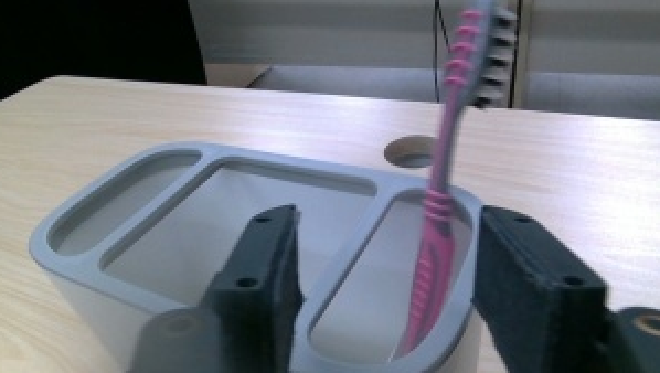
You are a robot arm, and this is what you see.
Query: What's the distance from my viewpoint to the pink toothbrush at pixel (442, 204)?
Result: 14.6 cm
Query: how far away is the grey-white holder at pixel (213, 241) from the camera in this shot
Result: 22.5 cm
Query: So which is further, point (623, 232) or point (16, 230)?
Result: point (16, 230)
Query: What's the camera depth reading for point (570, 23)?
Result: 128.2 cm
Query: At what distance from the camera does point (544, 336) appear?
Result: 6.8 cm
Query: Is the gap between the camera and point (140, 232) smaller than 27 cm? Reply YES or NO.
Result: YES
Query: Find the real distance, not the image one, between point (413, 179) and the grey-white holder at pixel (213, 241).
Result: 10.8 cm
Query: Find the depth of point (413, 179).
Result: 16.0 cm
